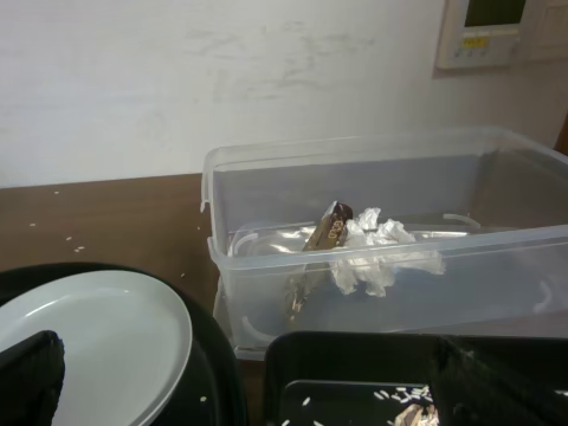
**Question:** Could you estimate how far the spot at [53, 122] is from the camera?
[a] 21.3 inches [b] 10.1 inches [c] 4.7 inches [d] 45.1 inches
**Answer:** a

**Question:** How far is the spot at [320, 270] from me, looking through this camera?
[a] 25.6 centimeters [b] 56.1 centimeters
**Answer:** a

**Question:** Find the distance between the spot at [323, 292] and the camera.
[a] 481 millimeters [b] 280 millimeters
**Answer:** b

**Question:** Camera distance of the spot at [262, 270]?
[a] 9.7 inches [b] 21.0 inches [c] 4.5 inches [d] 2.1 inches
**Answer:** a

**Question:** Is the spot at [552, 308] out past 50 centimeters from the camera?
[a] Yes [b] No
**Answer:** b

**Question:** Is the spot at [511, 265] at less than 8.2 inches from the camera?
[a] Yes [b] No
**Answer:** b

